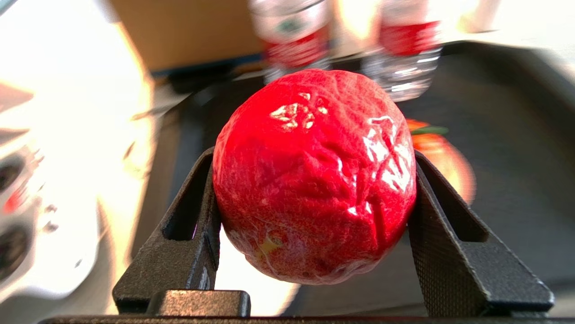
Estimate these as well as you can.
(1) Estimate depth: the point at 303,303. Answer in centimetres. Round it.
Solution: Around 22 centimetres
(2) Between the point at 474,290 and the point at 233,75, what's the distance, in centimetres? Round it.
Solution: Around 39 centimetres
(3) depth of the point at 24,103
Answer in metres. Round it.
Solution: Around 0.44 metres
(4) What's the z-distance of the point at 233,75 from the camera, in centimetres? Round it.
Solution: Around 41 centimetres
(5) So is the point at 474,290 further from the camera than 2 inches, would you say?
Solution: Yes
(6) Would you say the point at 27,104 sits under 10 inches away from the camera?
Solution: No
